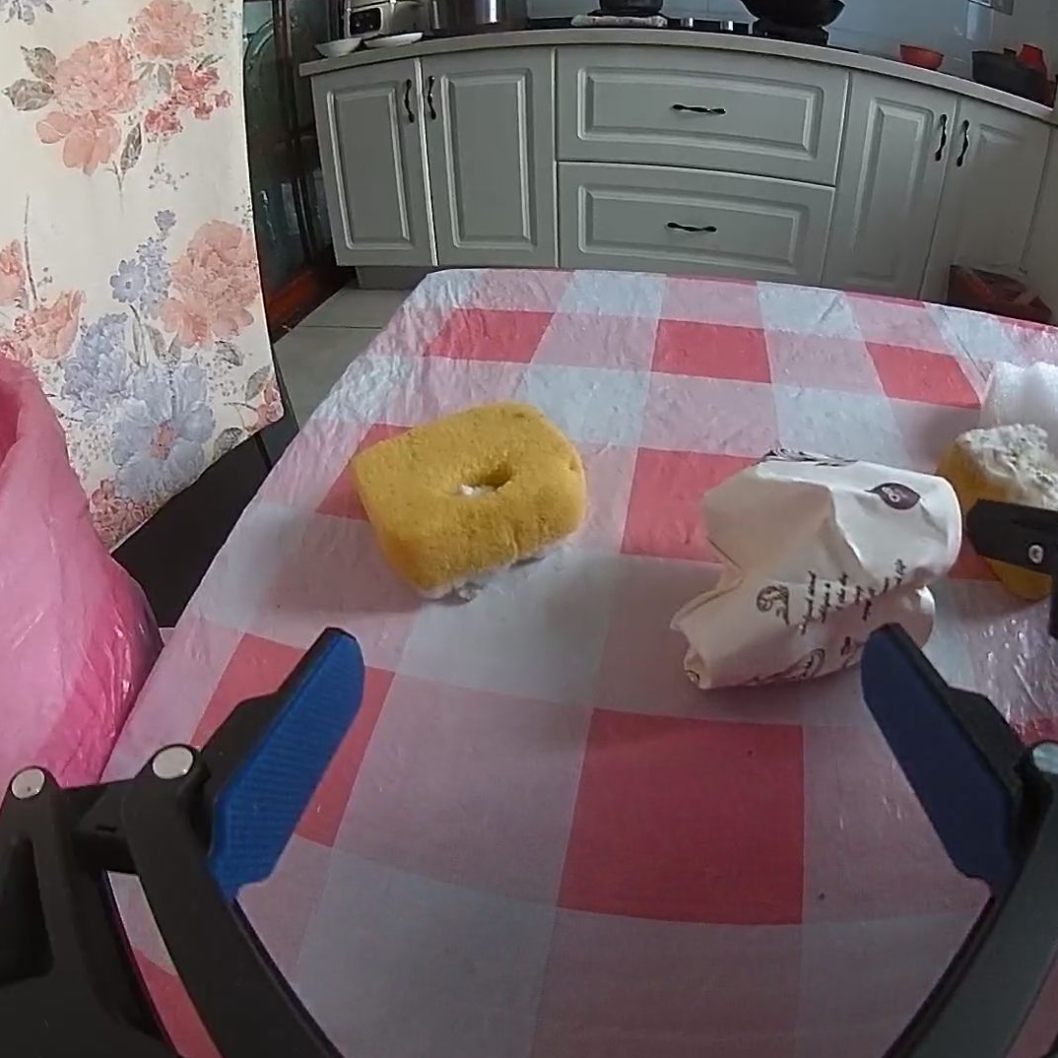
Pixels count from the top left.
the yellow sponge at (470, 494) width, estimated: 66 mm.
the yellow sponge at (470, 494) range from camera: 174 mm.
